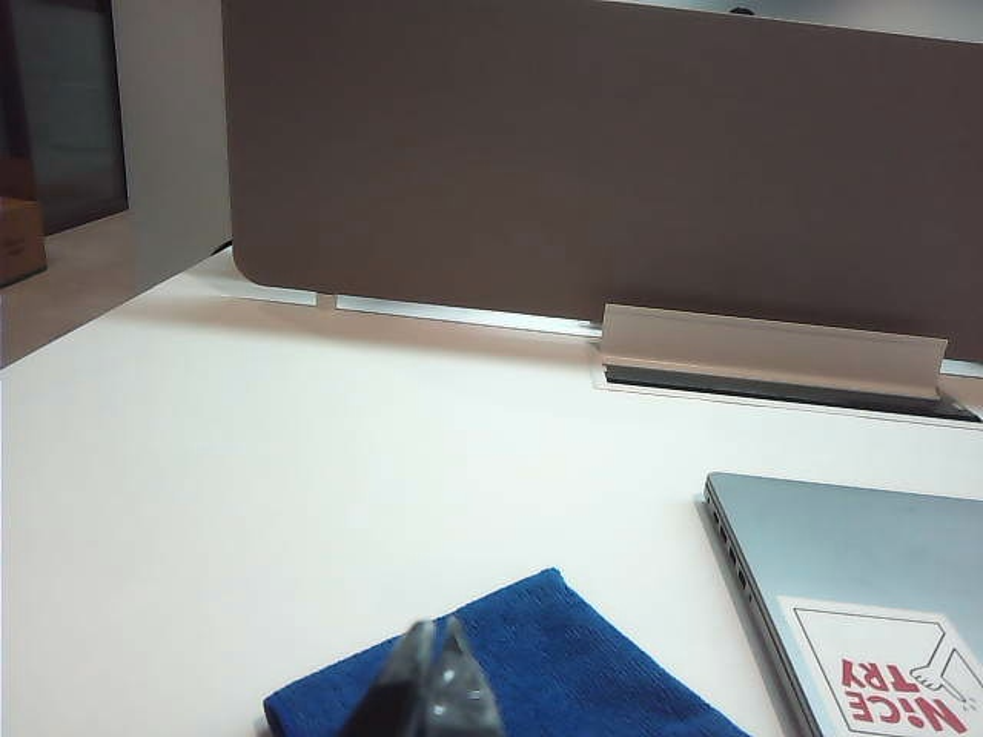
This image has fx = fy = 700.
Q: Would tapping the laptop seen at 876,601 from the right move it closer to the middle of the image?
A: Yes.
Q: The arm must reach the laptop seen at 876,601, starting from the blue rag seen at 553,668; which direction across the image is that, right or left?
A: Right.
